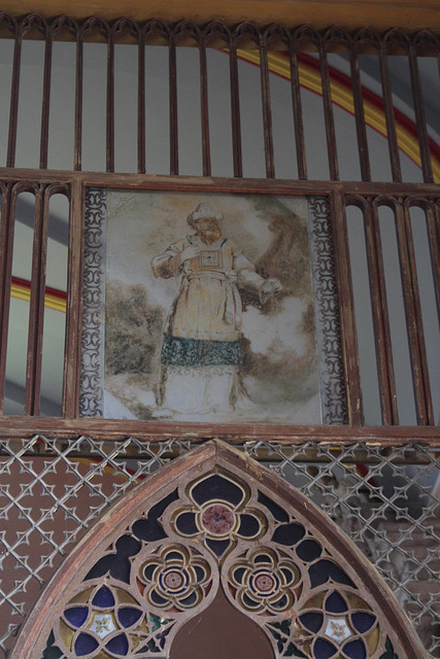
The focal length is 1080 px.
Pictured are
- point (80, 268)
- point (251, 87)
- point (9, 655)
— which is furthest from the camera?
point (251, 87)

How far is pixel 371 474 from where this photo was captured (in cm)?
594

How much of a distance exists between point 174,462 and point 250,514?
1.65 feet

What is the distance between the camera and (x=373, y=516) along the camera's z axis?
584 cm

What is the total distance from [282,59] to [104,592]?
4.66 metres

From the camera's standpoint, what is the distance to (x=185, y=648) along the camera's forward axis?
550cm

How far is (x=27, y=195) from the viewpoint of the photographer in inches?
384

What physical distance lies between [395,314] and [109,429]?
5267 millimetres

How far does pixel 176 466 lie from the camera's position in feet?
19.3

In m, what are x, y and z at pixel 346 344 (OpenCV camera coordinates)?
(0.74, 0.09, 6.28)

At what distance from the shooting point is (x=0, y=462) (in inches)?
229

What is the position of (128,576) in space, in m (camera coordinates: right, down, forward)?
(-0.48, 1.29, 5.64)

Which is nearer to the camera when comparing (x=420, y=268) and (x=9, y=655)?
(x=9, y=655)

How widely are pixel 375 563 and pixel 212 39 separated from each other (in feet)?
12.1

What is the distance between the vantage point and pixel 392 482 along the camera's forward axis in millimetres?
11164

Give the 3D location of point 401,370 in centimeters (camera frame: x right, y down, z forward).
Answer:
(176, 40, 1047)

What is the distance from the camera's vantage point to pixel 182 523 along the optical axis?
5820mm

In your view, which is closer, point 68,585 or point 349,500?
point 68,585

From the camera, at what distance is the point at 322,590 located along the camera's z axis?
570 centimetres

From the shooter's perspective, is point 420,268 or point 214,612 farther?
point 420,268

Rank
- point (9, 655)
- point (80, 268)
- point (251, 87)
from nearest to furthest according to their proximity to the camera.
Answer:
point (9, 655)
point (80, 268)
point (251, 87)

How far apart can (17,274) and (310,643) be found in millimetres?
6241

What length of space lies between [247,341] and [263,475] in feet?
2.79
